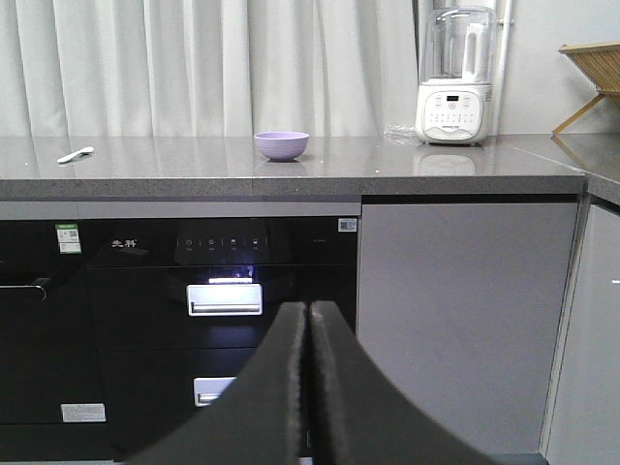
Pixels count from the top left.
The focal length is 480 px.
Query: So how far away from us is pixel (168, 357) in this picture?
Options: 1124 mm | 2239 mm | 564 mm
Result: 1124 mm
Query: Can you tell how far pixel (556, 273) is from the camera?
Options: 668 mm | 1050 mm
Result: 1050 mm
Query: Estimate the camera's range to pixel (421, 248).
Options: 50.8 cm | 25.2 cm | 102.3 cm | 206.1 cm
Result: 102.3 cm
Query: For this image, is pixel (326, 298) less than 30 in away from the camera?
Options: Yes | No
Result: No
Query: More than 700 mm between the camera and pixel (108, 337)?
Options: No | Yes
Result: Yes
